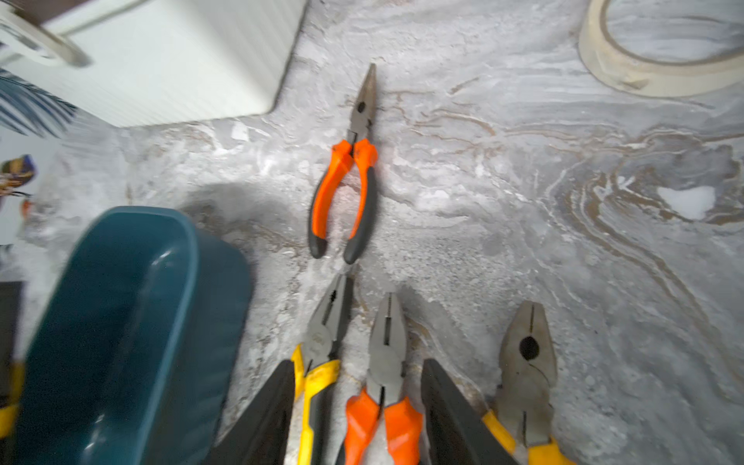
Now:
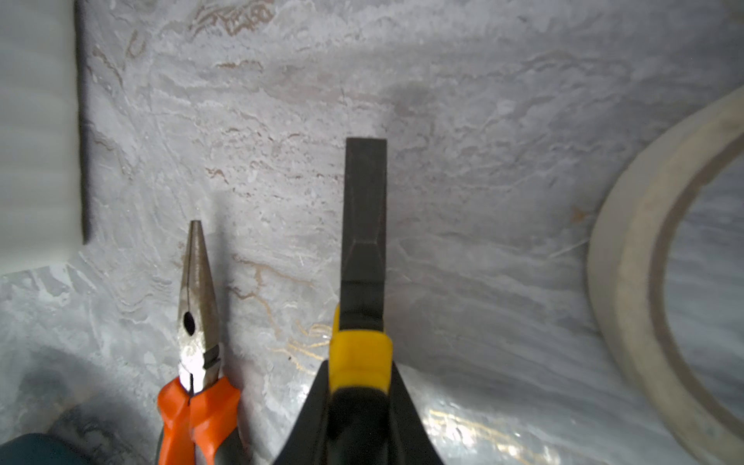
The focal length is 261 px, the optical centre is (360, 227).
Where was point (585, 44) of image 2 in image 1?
out of view
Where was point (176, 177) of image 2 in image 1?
[350, 65]
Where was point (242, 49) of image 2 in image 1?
[402, 10]
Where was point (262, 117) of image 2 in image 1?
[410, 31]
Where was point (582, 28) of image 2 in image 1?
out of view
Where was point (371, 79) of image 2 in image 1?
[472, 8]
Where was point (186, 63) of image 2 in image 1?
[367, 20]
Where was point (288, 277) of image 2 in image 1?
[418, 93]
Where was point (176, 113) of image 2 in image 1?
[356, 40]
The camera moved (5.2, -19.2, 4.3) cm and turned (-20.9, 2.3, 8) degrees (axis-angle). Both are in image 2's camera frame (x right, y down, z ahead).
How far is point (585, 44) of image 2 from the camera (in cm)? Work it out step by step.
In image 1: out of view, so can't triangulate
Depth by eye ≈ 7.3 cm
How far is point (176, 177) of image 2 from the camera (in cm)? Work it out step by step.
In image 1: (350, 65)
Lens distortion: small, but non-square pixels can throw off triangulation
Depth by eye ≈ 13.4 cm
